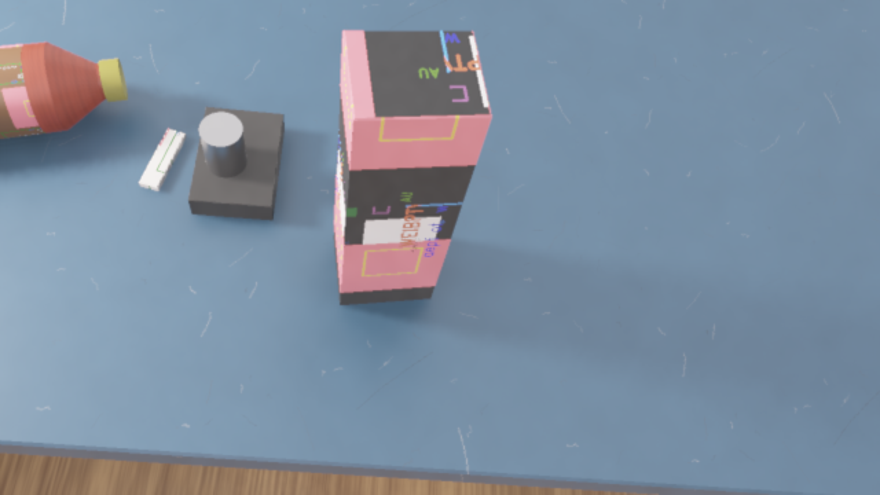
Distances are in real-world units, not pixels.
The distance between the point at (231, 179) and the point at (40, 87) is 14 centimeters.
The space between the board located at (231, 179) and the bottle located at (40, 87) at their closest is 6 centimeters.
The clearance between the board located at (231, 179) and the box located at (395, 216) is 5 centimeters.
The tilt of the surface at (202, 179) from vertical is 90°.
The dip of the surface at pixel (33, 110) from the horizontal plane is 68°.
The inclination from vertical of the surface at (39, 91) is 46°.
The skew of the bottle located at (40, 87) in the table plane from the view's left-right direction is 16°.
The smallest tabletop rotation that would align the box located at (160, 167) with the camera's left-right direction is 77°.
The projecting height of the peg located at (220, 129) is 4 centimeters.
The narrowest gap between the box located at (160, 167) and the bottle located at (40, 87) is 3 centimeters.
